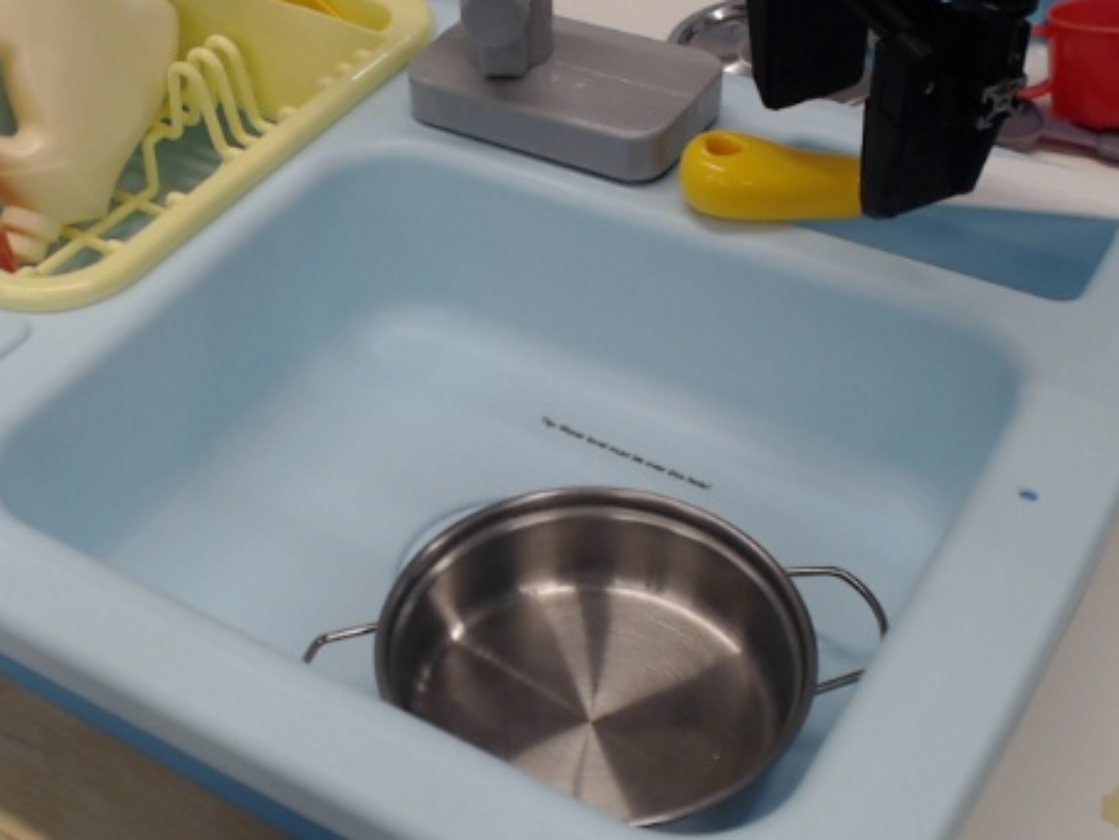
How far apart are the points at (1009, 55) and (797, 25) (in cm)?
7.8
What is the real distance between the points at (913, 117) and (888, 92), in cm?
0.8
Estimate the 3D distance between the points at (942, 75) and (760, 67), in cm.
7.6
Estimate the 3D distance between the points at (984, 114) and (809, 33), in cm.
7.8
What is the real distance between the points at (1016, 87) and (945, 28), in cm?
1.9
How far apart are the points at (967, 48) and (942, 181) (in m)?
0.043
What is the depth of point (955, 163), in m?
0.341
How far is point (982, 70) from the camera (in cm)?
30.2
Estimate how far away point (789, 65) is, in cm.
37.5
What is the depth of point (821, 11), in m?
0.367
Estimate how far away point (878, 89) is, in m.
0.320
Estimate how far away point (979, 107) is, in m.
0.303
